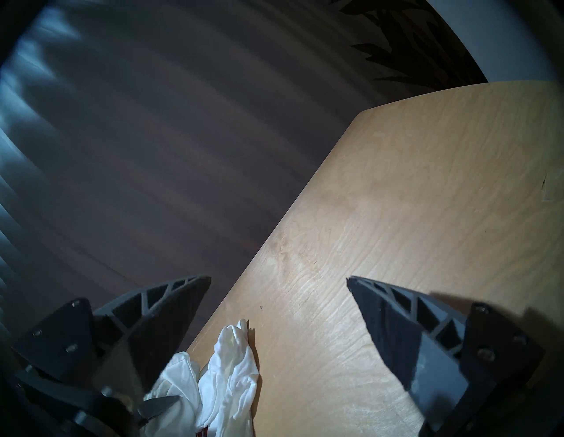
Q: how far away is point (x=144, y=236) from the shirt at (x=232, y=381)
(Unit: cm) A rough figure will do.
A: roughly 94 centimetres
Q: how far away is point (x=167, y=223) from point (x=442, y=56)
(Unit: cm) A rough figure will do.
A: roughly 133 centimetres
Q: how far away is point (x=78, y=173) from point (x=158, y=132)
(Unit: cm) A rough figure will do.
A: roughly 44 centimetres
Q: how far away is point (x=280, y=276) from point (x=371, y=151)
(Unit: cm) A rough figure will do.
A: roughly 25 centimetres
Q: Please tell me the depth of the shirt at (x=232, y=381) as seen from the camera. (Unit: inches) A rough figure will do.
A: Maybe 9 inches.
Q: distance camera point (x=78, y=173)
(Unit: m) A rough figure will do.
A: Estimated at 0.84 metres.
